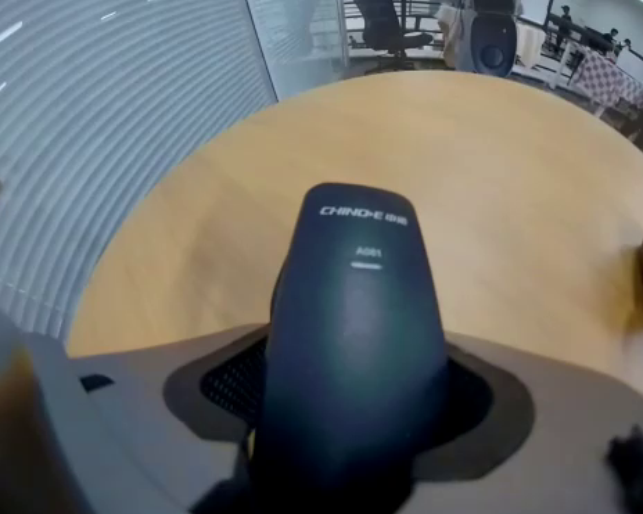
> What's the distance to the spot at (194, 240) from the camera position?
~16.7 cm
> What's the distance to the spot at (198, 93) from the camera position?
~39.7 cm
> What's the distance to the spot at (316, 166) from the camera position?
~17.6 cm
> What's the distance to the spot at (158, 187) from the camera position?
~21.3 cm
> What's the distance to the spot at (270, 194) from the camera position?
~17.2 cm
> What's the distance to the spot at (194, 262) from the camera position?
~15.8 cm
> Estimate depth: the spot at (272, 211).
~16.4 cm
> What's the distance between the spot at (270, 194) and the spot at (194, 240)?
~7.6 cm
